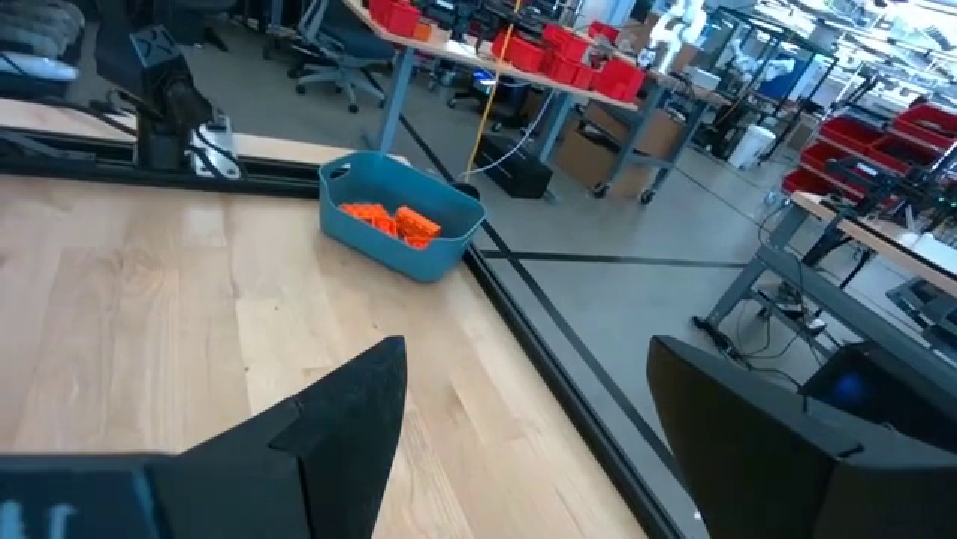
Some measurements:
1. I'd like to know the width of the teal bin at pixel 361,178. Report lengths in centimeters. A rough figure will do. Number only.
20
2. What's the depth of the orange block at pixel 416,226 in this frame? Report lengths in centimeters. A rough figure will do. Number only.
64
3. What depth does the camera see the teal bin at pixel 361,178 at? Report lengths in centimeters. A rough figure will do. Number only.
68
